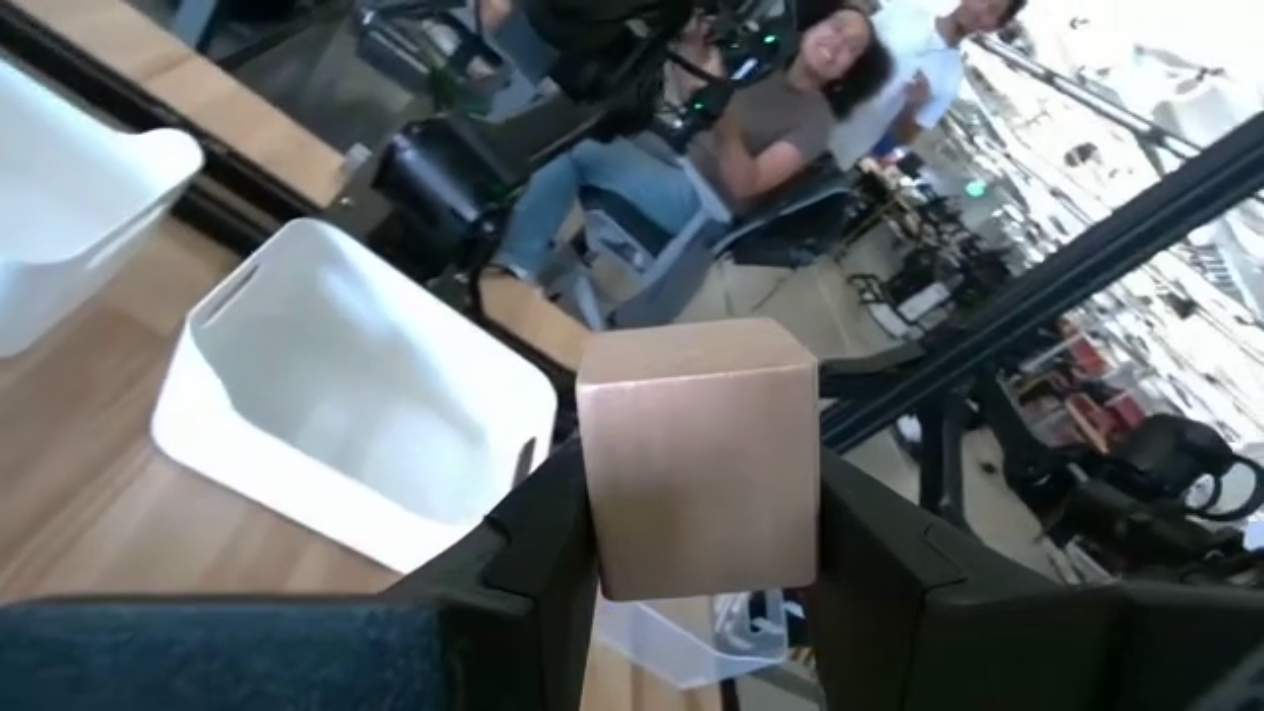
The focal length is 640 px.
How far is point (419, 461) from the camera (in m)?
0.428
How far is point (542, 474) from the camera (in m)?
0.089
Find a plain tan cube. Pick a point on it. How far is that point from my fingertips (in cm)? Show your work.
Where the fingertips would meet: at (695, 473), depth: about 11.0 cm
Plain tan cube: at (700, 425), depth: about 8.4 cm
Forward = object depth - fingertip depth = 8.4 - 11.0 = -2.6 cm
Right of the fingertips: about -0.2 cm
Down from the fingertips: about -1.1 cm
Straight-line distance = sqrt(forward^2 + right^2 + down^2) = sqrt((-2.6)^2 + (-0.2)^2 + (-1.1)^2) = 2.8 cm
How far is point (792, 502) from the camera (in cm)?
8.6
